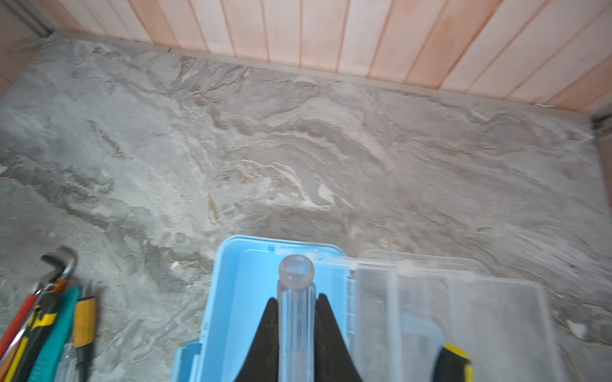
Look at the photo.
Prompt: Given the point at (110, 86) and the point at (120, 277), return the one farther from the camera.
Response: I'd go with the point at (110, 86).

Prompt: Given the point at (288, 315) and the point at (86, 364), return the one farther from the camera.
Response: I'd go with the point at (86, 364).

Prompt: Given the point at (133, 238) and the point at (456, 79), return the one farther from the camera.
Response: I'd go with the point at (456, 79).

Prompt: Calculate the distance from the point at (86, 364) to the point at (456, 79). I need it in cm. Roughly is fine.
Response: Estimated: 71 centimetres.

